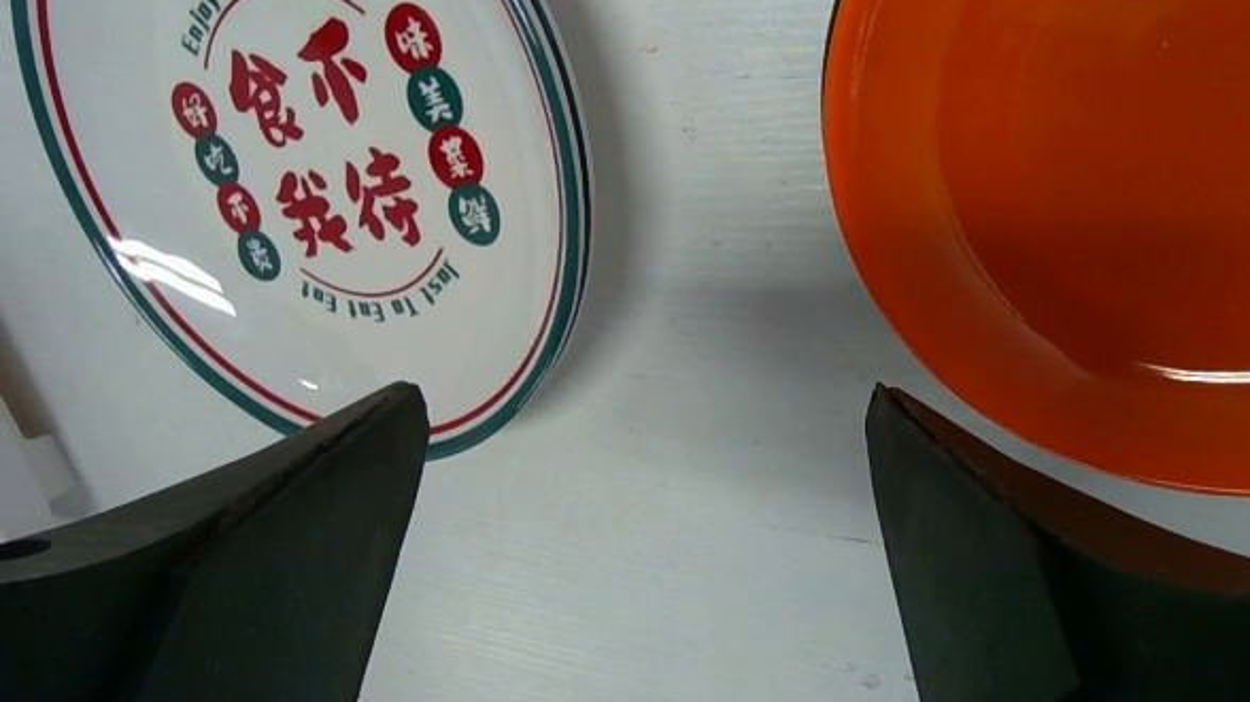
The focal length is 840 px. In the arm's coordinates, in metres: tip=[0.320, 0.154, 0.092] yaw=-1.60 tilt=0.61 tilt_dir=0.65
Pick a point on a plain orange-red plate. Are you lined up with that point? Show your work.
Plain orange-red plate: pixel (1093, 98)
Spot straight below the gripper: (782, 261)
Offset right in the image ~ 0.066 m
Offset up in the image ~ 0.048 m
Image right, in the arm's axes = (cos(yaw), sin(yaw)) = (cos(-1.60), sin(-1.60)) = (-0.029, -1.000)
Image up, in the arm's axes = (-sin(yaw), cos(yaw)) = (1.000, -0.029)
Move = offset right * image right + offset up * image up = 0.066 * (-0.029, -1.000) + 0.048 * (1.000, -0.029) = (0.046, -0.067) m
New position = tip + move = (0.320, 0.154) + (0.046, -0.067) = (0.366, 0.087) m
Distance to move = sqrt(0.046**2 + (-0.067)**2) = 0.081 m
Lined up (within 0.02 m)? 0.081 >= 0.02, so no
